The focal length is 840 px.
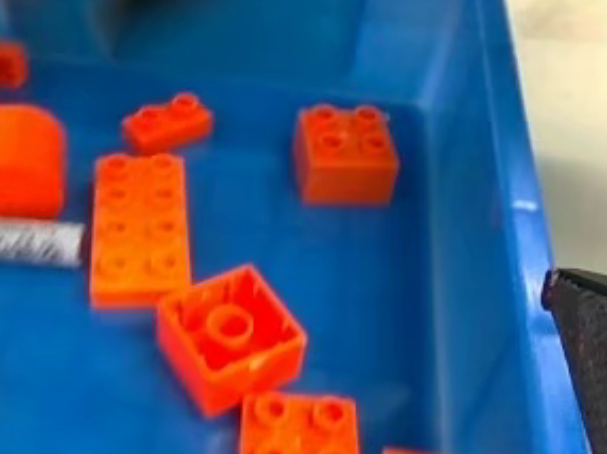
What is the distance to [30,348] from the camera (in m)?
0.235

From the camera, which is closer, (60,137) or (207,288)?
(207,288)

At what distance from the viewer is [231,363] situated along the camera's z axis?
225mm

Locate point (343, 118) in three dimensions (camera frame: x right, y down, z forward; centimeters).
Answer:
(1.3, -3.8, 29.8)

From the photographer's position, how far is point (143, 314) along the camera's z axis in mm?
248

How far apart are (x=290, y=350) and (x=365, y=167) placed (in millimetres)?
82

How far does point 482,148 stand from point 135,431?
126 mm

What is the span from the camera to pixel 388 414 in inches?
9.20

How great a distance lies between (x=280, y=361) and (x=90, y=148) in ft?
0.399

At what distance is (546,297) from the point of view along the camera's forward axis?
0.109m

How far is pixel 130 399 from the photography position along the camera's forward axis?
227 millimetres

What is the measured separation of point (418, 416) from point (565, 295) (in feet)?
0.450

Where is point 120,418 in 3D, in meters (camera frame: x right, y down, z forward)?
(-0.050, 0.052, 0.222)

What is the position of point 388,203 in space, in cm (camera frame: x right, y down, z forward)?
(2.8, -0.8, 29.5)

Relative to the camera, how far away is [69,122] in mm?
308

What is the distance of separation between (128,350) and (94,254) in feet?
0.105

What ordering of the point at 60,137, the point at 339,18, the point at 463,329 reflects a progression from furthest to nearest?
the point at 339,18 > the point at 60,137 > the point at 463,329

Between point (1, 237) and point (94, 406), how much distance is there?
63 mm

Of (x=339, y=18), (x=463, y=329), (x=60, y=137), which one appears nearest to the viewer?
(x=463, y=329)

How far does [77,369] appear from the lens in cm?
23.2

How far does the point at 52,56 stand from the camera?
13.13 inches

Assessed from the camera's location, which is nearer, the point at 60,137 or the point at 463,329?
the point at 463,329
